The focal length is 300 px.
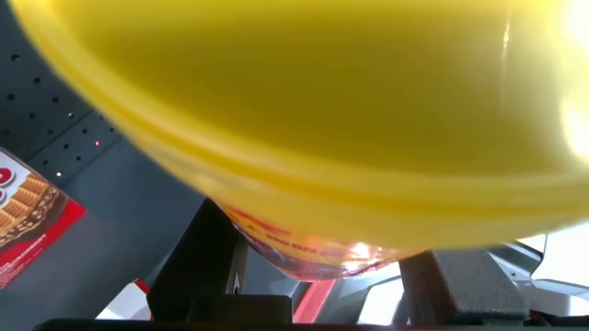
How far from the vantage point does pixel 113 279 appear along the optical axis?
29.9 cm

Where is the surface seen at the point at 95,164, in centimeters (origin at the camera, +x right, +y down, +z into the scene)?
(-23.9, -0.5, 36.5)

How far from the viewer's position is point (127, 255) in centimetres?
31.3

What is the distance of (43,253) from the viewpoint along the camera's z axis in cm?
30.7

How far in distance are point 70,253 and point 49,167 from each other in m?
0.094

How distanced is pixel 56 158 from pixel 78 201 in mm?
51

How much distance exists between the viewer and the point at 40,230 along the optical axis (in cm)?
29.3

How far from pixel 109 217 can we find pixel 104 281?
69mm

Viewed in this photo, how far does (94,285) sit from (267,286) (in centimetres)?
16.7

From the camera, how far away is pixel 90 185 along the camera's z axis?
35.1 cm

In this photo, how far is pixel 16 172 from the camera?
24.9 centimetres

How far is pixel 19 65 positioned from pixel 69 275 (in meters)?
0.197

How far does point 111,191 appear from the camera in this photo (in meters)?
0.348

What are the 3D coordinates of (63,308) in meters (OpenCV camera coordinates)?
(-0.216, 0.130, 0.283)

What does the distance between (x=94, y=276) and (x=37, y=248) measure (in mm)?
61

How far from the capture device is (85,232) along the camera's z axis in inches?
12.66

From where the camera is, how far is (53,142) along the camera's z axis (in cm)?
31.6

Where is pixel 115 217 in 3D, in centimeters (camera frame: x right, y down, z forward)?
(-19.6, 5.3, 33.3)
